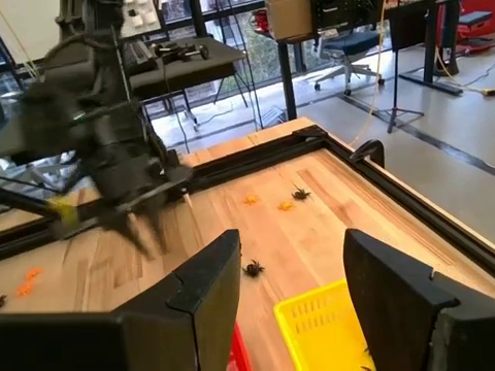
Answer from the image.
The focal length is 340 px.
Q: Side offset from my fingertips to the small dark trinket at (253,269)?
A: 0.03 m to the left.
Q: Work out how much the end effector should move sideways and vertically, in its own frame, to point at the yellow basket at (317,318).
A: 0.05 m to the right, 0.21 m down.
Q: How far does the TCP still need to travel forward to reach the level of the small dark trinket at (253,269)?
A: 0.30 m.
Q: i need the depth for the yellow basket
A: 0.37 m.
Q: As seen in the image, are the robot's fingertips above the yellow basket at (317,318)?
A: Yes.
